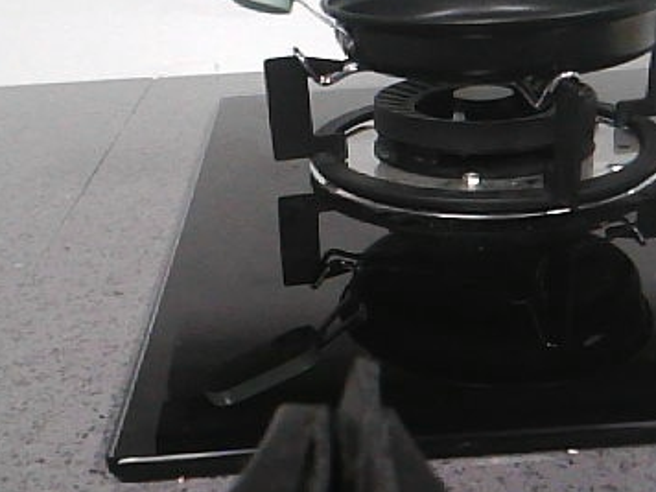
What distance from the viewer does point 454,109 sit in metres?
0.431

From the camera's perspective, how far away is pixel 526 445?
0.248 m

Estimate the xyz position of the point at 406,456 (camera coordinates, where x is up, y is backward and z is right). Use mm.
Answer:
(-22, -93, 8)

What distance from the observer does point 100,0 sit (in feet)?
2.256

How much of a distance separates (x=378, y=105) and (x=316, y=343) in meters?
0.173

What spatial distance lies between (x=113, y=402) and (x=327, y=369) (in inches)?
2.65

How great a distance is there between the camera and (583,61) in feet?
1.190

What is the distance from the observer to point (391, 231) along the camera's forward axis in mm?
385

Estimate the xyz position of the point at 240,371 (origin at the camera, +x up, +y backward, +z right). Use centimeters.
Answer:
(-4.0, -28.9, -2.8)

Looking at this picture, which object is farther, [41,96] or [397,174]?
[41,96]

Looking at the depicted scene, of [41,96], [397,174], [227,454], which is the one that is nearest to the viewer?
[227,454]

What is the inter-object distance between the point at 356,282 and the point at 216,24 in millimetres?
413

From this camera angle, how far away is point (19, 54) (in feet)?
2.297

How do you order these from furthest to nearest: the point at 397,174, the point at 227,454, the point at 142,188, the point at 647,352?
the point at 142,188 > the point at 397,174 > the point at 647,352 > the point at 227,454

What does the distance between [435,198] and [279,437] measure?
0.294 m

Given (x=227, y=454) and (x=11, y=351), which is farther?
(x=11, y=351)

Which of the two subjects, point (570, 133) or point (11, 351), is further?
point (570, 133)

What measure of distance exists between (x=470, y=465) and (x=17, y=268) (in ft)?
0.746

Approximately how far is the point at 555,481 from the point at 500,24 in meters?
0.186

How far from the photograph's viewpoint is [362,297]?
331mm

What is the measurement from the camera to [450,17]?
492 millimetres

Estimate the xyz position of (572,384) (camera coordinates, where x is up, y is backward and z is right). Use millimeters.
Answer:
(-42, -270, 73)

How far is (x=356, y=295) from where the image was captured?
1.093 ft
